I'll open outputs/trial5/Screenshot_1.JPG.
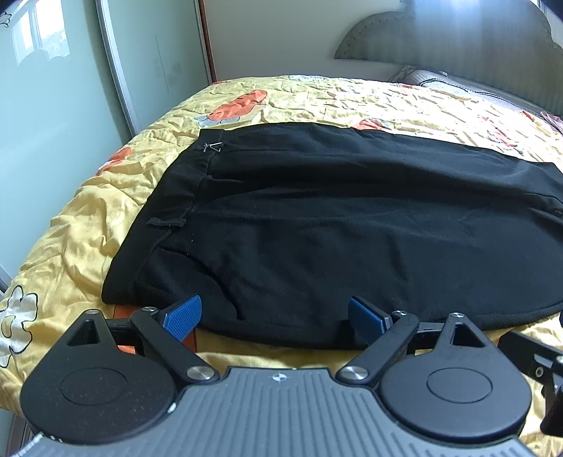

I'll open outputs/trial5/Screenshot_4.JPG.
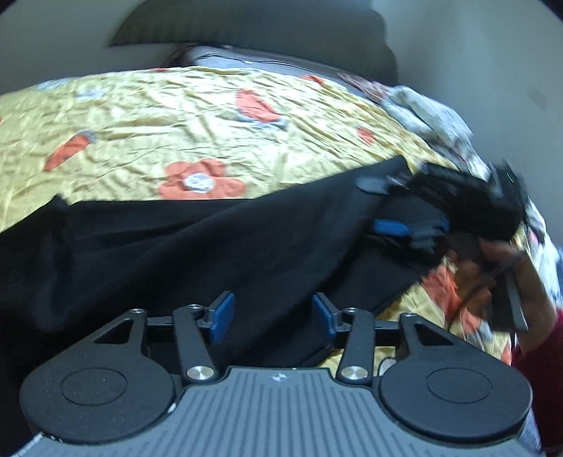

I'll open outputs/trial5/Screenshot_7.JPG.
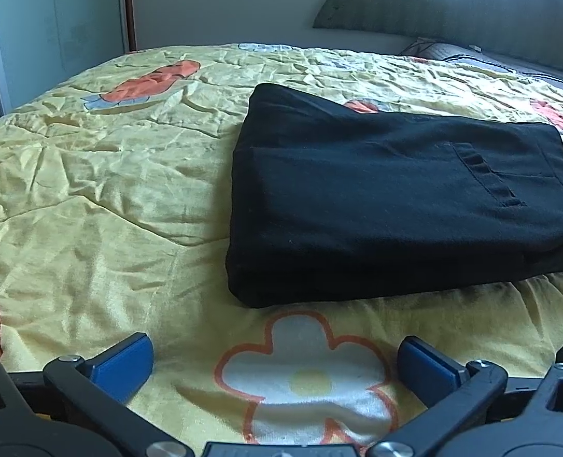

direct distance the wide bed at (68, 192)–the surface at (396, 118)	0.261 m
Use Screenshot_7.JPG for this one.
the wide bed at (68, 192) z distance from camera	0.246 m
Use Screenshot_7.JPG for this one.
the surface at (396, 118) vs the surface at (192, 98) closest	the surface at (396, 118)
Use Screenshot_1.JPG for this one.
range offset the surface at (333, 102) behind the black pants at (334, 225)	0.263 m
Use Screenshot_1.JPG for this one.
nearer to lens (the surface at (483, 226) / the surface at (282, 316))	the surface at (282, 316)
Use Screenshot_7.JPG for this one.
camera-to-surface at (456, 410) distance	0.072 m
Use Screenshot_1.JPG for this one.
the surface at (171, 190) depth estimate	0.295 m
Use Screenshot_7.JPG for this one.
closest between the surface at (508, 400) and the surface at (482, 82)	the surface at (508, 400)
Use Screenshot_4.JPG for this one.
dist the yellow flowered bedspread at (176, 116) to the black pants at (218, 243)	0.288 m
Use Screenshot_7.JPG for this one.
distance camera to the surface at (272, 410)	0.127 m
